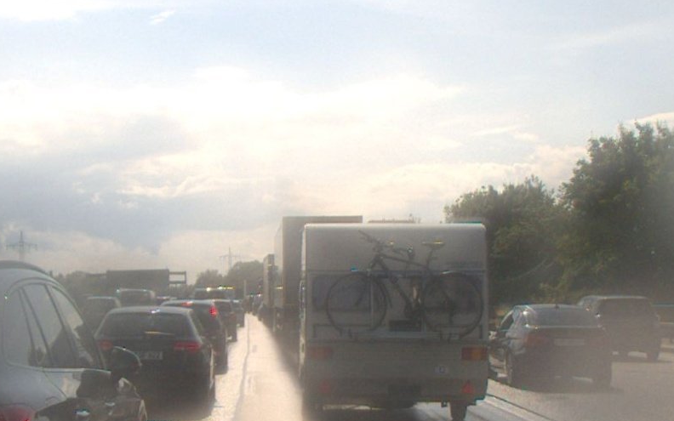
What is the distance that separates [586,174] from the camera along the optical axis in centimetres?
6552

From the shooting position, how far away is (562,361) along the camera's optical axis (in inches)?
935

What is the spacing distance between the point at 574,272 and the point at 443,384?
2297 inches

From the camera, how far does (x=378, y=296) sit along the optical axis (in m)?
16.1

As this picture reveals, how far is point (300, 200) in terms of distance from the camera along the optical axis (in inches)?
1738

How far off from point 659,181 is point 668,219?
301 cm

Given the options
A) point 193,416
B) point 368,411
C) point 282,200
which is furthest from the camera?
point 282,200

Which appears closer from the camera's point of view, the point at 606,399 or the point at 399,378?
the point at 399,378

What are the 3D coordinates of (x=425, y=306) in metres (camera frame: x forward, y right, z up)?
(15.78, 1.00, -1.05)

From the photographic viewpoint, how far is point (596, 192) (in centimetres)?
6335

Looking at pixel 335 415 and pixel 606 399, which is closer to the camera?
pixel 335 415

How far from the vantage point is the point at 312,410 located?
15914 millimetres

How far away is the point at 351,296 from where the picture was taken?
52.9ft

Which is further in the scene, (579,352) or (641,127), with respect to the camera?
(641,127)

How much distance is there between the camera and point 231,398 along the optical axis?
68.8 feet

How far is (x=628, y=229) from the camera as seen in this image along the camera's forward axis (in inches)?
2596

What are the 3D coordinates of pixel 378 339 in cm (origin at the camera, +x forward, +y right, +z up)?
(1578, 47, -141)

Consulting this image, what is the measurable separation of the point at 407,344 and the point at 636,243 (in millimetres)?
54537

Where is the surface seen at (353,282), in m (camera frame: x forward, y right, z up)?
(16.13, 0.19, -0.81)

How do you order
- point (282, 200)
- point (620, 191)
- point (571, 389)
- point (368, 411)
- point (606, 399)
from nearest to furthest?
point (368, 411) → point (606, 399) → point (571, 389) → point (282, 200) → point (620, 191)

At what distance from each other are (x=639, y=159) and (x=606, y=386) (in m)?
40.9

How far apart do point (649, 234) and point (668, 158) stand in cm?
355

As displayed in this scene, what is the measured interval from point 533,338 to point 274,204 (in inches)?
812
